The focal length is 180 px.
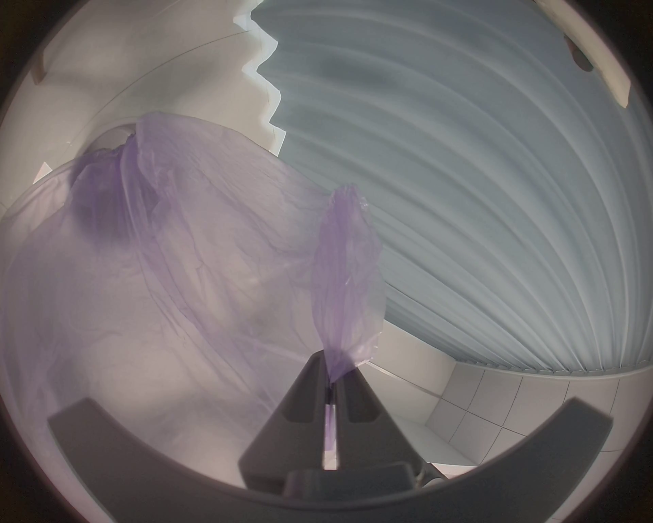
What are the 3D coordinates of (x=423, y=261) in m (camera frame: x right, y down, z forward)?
(0.495, 0.000, 0.814)

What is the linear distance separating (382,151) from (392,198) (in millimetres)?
210

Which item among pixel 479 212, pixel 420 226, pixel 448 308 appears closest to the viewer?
pixel 479 212

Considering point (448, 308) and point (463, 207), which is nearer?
point (463, 207)

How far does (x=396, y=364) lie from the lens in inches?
82.16

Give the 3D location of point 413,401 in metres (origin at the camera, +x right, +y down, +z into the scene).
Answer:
(1.234, 1.952, 1.905)

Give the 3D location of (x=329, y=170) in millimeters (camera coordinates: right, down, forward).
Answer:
(16, -395, 708)

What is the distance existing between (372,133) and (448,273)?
0.713 metres

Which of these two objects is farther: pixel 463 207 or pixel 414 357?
pixel 414 357

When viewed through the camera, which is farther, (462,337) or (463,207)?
(462,337)

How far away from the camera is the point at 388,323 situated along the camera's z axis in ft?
7.297

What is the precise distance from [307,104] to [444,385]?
10.807ft

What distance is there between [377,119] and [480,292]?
90.4cm

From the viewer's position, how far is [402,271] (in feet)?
3.315

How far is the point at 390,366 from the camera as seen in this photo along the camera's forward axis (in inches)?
82.15

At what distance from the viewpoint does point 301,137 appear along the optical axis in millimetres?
574

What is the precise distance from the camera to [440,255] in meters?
0.702

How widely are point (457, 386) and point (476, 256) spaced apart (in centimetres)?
237.5

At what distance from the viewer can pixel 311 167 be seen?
0.727 meters

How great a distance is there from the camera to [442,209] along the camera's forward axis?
1.666ft

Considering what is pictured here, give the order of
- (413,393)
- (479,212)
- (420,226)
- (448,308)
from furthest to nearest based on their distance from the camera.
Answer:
(413,393) → (448,308) → (420,226) → (479,212)

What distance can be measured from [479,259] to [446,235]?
180 millimetres

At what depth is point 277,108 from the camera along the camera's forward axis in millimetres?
542
